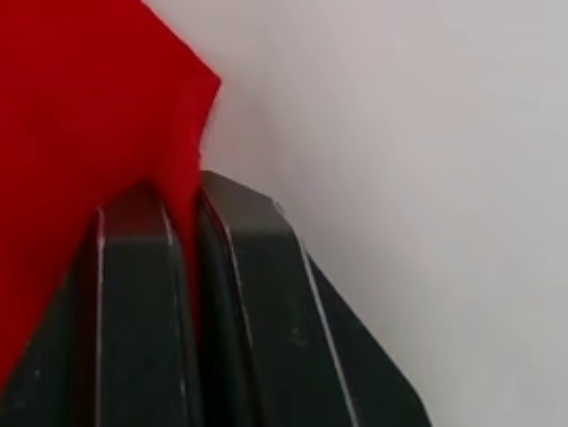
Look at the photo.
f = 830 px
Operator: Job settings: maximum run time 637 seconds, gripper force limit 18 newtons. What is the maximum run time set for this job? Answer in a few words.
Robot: 637 seconds
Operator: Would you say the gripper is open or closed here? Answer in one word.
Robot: Closed
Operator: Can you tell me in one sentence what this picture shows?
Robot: Two dark gripper fingers are pinching a piece of red fabric in front of a plain, pale surface.
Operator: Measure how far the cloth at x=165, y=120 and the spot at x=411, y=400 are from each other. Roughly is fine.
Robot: about 0.05 metres
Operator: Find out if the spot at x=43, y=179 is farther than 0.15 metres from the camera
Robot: no
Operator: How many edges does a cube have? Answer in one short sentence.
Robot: A cube has twelve edges.
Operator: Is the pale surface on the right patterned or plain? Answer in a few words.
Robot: Plain, with no pattern
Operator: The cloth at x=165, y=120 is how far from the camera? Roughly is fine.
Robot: about 0.10 metres
